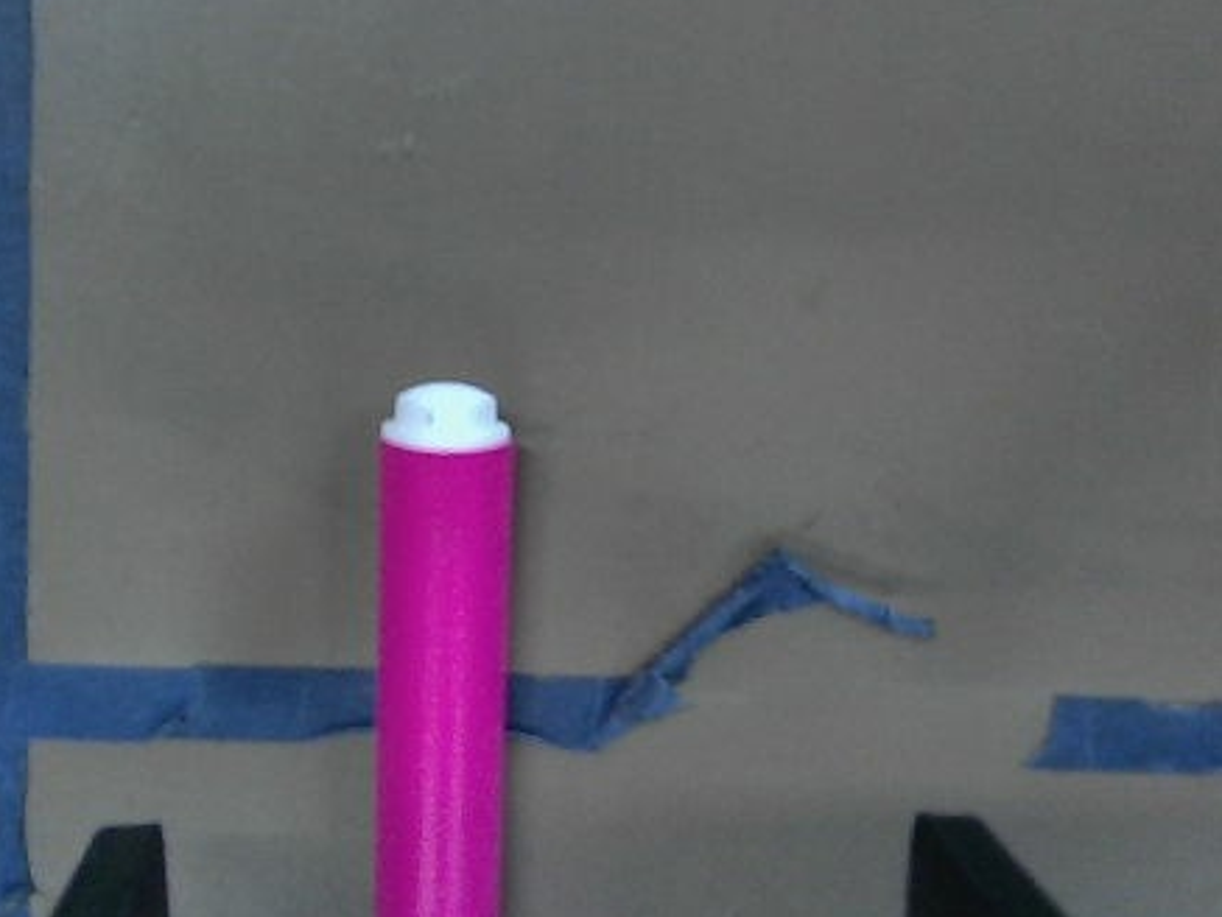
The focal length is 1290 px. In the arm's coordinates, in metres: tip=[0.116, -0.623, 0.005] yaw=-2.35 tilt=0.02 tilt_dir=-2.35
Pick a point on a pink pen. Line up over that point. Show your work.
Pink pen: pixel (446, 440)
Going straight down, the gripper lands at: (527, 839)
Gap right in the picture ≈ -0.011 m
Gap up in the picture ≈ 0.054 m
Picture right, in the arm's axes = (cos(yaw), sin(yaw)) = (cos(-2.35), sin(-2.35)) = (-0.703, -0.711)
Picture up, in the arm's axes = (-sin(yaw), cos(yaw)) = (0.711, -0.703)
Move = gap right * picture right + gap up * picture up = -0.011 * (-0.703, -0.711) + 0.054 * (0.711, -0.703) = (0.046, -0.030) m
Target = tip + move = (0.116, -0.623) + (0.046, -0.030) = (0.162, -0.653) m
Distance to move = sqrt(0.046^2 + (-0.030)^2) = 0.055 m
Lined up before moving (within 0.02 m)? 0.055 >= 0.02, so no
